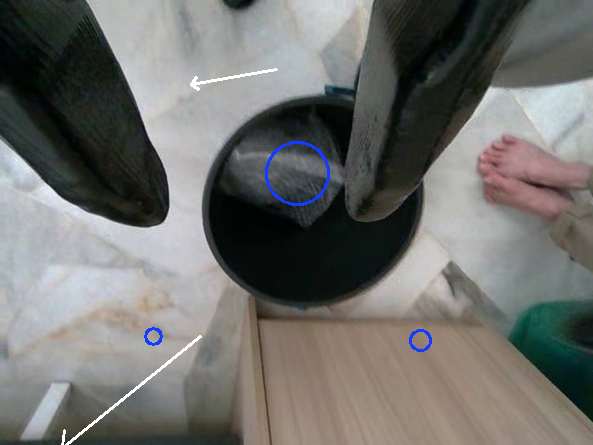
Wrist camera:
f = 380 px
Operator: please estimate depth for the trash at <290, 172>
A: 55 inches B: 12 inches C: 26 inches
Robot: C
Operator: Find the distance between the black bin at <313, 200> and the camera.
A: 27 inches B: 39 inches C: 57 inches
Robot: A
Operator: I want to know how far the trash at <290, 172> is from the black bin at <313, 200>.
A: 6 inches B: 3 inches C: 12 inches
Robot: B
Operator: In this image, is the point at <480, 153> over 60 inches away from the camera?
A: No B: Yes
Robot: A
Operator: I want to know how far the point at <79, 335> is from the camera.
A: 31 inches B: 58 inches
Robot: A
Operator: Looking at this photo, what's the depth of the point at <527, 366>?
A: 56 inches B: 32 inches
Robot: B
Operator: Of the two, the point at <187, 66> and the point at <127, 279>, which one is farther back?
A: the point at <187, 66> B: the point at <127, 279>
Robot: B
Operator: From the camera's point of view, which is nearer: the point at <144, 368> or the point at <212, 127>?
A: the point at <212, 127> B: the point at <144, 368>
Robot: A
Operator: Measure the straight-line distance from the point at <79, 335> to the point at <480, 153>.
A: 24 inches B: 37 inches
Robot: B
